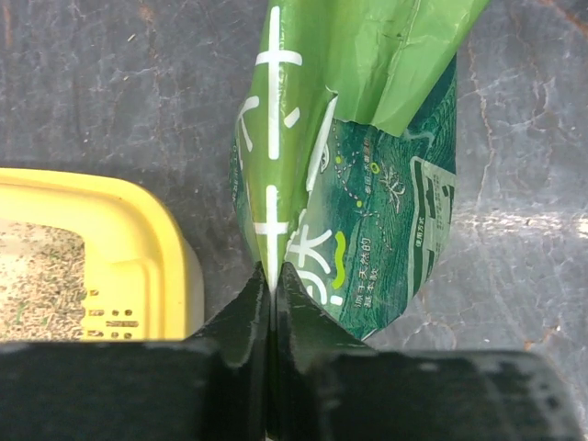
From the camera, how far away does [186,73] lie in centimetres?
35.2

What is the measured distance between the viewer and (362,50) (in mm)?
158

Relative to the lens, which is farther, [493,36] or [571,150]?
[493,36]

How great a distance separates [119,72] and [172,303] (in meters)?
0.26

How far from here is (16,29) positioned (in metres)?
0.41

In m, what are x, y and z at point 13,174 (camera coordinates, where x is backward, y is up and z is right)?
(-0.266, 0.032, -0.195)

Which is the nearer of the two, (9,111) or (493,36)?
(493,36)

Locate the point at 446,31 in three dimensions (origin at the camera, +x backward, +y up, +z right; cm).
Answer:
(-16.2, 7.6, 6.1)

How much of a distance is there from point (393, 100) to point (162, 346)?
15.4 cm

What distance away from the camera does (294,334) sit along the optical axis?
0.08 metres

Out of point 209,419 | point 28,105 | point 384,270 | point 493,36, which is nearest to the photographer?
point 209,419

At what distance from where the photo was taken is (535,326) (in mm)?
257

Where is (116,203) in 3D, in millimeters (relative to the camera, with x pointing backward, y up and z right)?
(-238, 10, -109)

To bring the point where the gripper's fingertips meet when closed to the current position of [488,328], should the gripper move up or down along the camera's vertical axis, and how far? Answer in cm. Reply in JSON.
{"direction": "down", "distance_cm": 5.2}

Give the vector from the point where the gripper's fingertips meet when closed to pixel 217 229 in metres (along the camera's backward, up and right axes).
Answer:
(-0.171, 0.012, -0.055)

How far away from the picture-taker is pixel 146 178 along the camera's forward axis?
0.34 m

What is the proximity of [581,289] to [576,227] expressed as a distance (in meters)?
0.04

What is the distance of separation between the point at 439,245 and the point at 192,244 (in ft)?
0.64

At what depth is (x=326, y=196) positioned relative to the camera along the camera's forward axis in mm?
157

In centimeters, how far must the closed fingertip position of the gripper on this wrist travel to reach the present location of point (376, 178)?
6.4

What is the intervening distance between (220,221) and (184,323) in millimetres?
111

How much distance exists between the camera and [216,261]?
1.034 feet

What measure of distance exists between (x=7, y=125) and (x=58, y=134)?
0.226 ft

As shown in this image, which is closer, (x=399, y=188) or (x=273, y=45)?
(x=273, y=45)

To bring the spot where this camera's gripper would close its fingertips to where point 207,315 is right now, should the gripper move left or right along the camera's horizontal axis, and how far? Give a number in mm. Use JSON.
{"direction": "left", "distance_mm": 62}

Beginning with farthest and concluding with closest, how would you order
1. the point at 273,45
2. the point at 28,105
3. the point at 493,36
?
the point at 28,105
the point at 493,36
the point at 273,45

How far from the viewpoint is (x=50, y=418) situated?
3.0 cm
